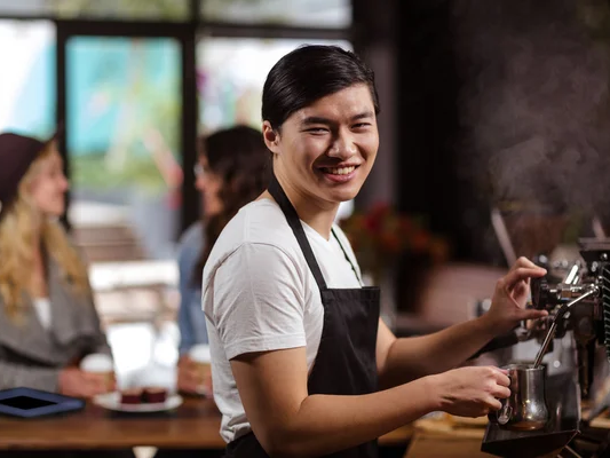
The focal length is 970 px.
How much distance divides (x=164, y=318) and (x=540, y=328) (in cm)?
449

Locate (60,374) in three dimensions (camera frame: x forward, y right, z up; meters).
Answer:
(2.63, -0.66, -0.39)

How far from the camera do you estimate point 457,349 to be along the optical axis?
182 cm

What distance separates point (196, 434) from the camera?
2287mm

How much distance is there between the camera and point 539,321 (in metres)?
1.73

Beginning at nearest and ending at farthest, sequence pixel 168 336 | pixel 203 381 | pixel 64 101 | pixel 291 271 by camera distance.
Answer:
pixel 291 271
pixel 203 381
pixel 168 336
pixel 64 101

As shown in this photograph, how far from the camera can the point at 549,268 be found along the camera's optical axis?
194 cm

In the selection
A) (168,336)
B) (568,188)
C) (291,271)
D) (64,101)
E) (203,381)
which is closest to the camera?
(291,271)

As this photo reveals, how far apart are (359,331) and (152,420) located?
0.95m

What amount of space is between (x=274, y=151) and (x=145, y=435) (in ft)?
3.22

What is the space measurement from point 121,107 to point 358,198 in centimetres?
177

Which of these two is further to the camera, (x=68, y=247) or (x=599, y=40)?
(x=599, y=40)

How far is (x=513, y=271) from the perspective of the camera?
1.72m

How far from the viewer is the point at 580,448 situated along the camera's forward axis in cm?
177

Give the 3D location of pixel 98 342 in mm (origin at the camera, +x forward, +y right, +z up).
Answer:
(3086, -652, -360)

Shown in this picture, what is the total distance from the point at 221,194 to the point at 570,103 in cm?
255

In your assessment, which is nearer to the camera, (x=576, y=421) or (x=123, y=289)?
(x=576, y=421)

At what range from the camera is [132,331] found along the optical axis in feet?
20.2

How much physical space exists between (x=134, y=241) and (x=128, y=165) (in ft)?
1.70

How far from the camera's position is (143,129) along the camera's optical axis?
257 inches

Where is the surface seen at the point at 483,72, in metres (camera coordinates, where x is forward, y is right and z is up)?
(5.74, 1.05, 0.92)

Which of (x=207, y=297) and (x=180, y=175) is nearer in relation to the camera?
(x=207, y=297)

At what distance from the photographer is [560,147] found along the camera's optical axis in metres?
4.98
